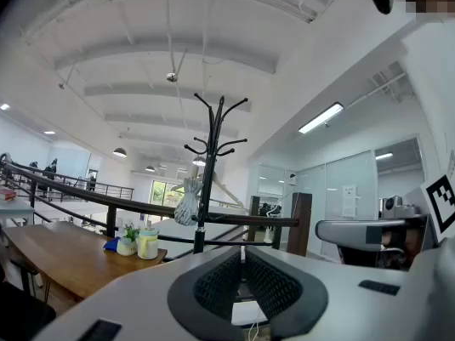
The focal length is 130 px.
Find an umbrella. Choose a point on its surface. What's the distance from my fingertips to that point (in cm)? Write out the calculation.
Where the fingertips would meet: at (252, 244), depth: about 11.0 cm
Umbrella: at (190, 204), depth: about 54.8 cm
Forward = object depth - fingertip depth = 54.8 - 11.0 = 43.8 cm
Right of the fingertips: about -24.6 cm
Down from the fingertips: about 3.4 cm
Total distance = sqrt(forward^2 + right^2 + down^2) = sqrt(43.8^2 + (-24.6)^2 + 3.4^2) = 50.4 cm
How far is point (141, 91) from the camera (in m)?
2.415
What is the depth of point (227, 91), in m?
2.802
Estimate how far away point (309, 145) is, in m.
3.502
